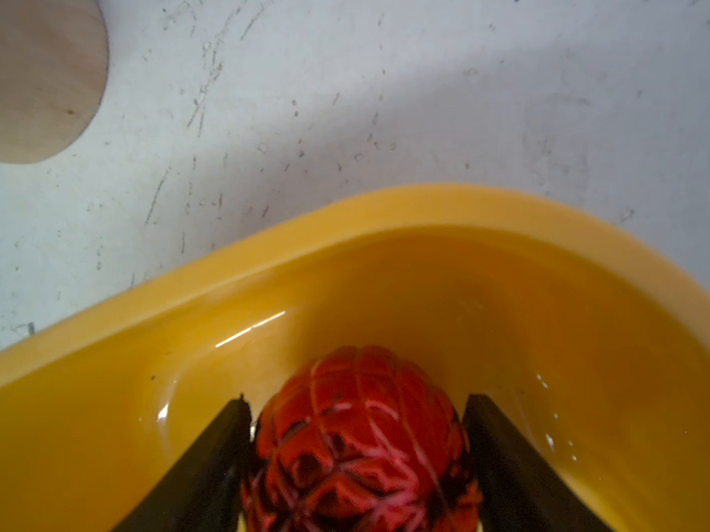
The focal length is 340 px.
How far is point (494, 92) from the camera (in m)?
0.111
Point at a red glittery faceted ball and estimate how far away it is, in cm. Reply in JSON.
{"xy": [362, 461], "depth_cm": 6.9}
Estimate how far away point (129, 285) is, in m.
0.130
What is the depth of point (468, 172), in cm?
11.3
